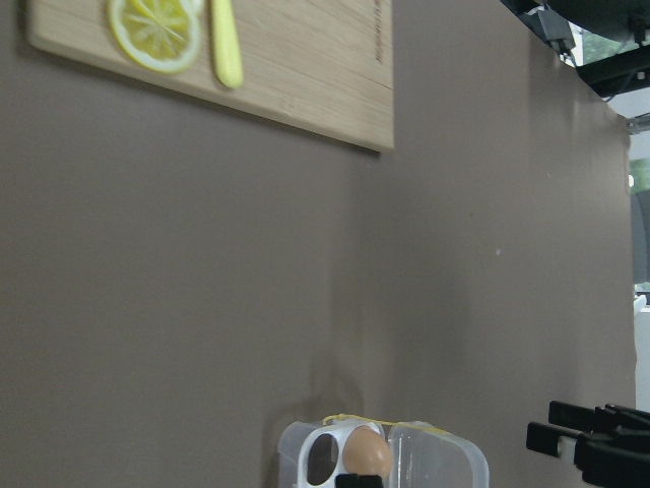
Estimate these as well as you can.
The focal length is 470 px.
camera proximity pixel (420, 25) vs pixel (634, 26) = pixel (420, 25)
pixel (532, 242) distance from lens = 770 millimetres
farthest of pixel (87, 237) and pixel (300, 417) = pixel (300, 417)
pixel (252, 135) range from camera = 393 millimetres
